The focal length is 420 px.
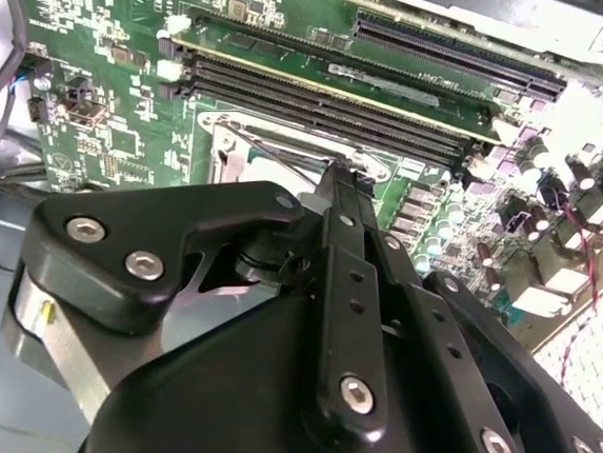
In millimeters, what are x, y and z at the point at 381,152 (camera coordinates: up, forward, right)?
(37, 209, 40)

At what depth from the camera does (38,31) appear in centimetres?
19.7

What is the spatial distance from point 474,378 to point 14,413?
0.23m

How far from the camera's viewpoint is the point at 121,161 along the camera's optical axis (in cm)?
24.1

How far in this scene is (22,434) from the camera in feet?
0.66

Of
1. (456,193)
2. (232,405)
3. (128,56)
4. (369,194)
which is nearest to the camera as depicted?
(232,405)

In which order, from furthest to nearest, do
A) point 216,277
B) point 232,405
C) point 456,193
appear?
point 456,193
point 216,277
point 232,405

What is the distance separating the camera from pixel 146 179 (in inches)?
9.69

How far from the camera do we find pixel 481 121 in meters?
0.17

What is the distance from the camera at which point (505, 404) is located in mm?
92

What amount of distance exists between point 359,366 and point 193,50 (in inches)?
6.23

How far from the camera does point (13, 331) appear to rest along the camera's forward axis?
0.08 m

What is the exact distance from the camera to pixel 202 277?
101 mm

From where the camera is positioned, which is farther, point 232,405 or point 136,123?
point 136,123

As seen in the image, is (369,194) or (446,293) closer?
(446,293)

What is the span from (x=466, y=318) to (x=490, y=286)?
15.1 centimetres

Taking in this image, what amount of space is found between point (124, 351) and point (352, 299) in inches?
1.66

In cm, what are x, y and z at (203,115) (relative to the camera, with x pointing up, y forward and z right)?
(5.6, 21.1, -5.0)

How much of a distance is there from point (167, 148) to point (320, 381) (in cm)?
19.5

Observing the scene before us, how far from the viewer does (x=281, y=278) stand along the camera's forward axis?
10.9 cm

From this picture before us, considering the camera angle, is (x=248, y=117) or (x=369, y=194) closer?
(x=369, y=194)

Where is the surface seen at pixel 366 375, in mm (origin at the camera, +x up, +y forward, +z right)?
(-24, 67, 10)

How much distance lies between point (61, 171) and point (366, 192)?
0.20 metres
